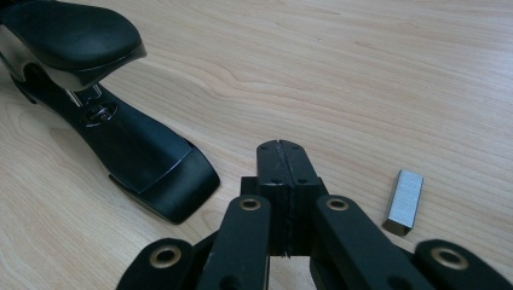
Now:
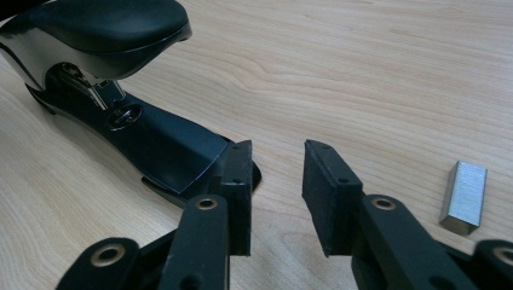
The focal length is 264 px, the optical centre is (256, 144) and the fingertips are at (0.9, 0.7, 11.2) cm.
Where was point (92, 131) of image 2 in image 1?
[68, 125]
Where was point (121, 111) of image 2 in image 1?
[97, 108]
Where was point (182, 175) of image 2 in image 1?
[145, 176]
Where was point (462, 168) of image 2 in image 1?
[403, 176]
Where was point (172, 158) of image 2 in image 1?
[139, 159]
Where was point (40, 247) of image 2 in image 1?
[4, 255]
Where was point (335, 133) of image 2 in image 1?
[297, 141]
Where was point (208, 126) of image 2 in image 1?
[177, 131]
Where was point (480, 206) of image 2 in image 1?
[415, 209]
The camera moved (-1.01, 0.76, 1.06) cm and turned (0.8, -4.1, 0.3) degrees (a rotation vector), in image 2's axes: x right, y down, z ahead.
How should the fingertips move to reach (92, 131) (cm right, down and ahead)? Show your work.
Match in image 1: (68, 125)
Lens distortion: small
Without the rotation = (68, 125) rotated by (-0.8, 4.1, -0.3) degrees = (95, 130)
Disparity in x = 95 - 92 = 3 px, too small to triangulate
Depth: about 18.9 cm
Right of the camera = (x - centre x) * depth / focal length = (92 - 256) * 18.9 / 264 = -11.7 cm
Down from the camera = (y - centre y) * depth / focal length = (131 - 144) * 18.9 / 264 = -0.9 cm
From the fingertips = (right, down, depth) - fingertips = (-11.7, -0.9, 18.9) - (0.9, 0.7, 11.2) = (-12.6, -1.6, 7.7) cm
Is that point where the fingertips would close? no
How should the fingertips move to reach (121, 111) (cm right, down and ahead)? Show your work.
Match in image 1: (97, 108)
Lens distortion: small
Without the rotation = (97, 108) rotated by (-0.8, 4.1, -0.3) degrees = (122, 114)
Disparity in y = 114 - 111 = 3 px, too small to triangulate
Depth: about 18.6 cm
Right of the camera = (x - centre x) * depth / focal length = (121 - 256) * 18.6 / 264 = -9.5 cm
Down from the camera = (y - centre y) * depth / focal length = (111 - 144) * 18.6 / 264 = -2.3 cm
From the fingertips = (right, down, depth) - fingertips = (-9.5, -2.3, 18.6) - (0.9, 0.7, 11.2) = (-10.4, -3.0, 7.4) cm
Is that point where the fingertips would close? no
